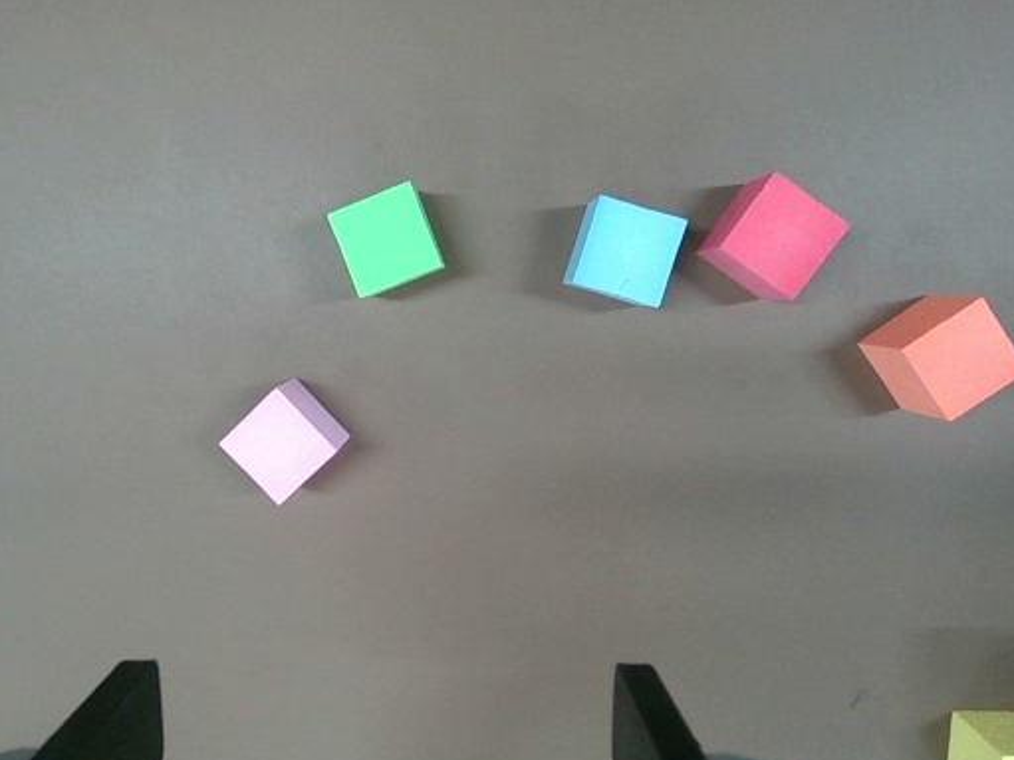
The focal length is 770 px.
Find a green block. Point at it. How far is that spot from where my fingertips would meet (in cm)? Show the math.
Where the fingertips would meet: at (386, 708), depth ≈ 16.4 cm
Green block: at (381, 231), depth ≈ 51.2 cm
Ahead = object depth − fingertip depth = 51.2 − 16.4 = 34.8 cm
Right of the fingertips ≈ -2.5 cm
Down from the fingertips ≈ -18.6 cm
Total distance = √(ahead² + right² + down²) = √(34.8² + (-2.5)² + (-18.6)²) = 39.5 cm
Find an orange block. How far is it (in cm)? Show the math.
Position in the image: (941, 358)
Edges: (910, 306), (975, 406)
Span in the image = √((975 − 910)² + (406 − 306)²) = 119 px
Real span ≈ 8.3 cm
Depth = focal length × real span ÷ span in the image = 770 × 8.3 ÷ 119 = 53.7 cm
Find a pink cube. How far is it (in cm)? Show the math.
Position in the image: (774, 235)
Edges: (728, 206), (817, 270)
Span in the image = √((817 − 728)² + (270 − 206)²) = 110 px
Real span ≈ 7.3 cm
Depth = focal length × real span ÷ span in the image = 770 × 7.3 ÷ 110 = 51.1 cm
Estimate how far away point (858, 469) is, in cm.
58.1
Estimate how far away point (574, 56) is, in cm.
54.4
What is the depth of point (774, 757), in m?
0.622
